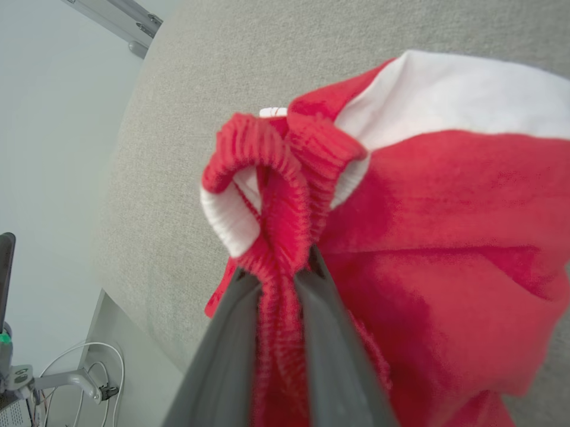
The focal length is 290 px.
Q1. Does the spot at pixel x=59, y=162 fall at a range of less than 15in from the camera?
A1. No.

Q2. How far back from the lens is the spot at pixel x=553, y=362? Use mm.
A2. Around 114mm.

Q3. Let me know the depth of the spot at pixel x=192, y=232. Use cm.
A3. Around 26.3cm.

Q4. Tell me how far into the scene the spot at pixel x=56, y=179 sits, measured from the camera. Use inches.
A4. Around 35.6in.

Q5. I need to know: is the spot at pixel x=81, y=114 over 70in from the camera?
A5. No.

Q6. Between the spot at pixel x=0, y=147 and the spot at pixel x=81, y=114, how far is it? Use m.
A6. Around 0.245m.

